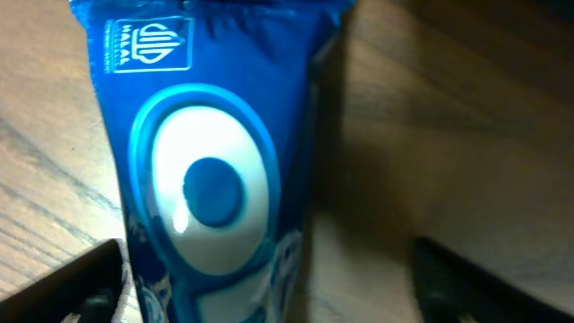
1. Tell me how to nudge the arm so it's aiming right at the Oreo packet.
The lateral and vertical move bringing the gripper in line with the Oreo packet is 0.9 cm left and 6.5 cm up.
